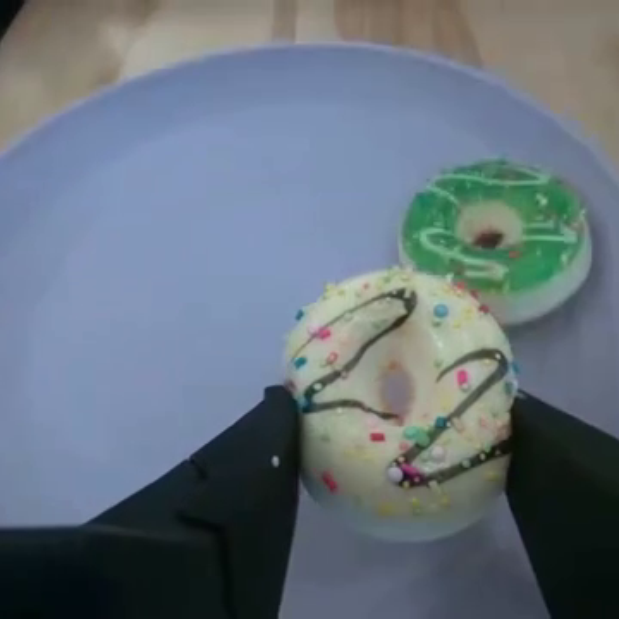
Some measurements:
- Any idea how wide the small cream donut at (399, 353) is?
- About 37 millimetres
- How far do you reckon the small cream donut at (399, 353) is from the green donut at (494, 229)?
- About 57 millimetres
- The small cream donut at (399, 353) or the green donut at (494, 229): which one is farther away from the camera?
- The green donut
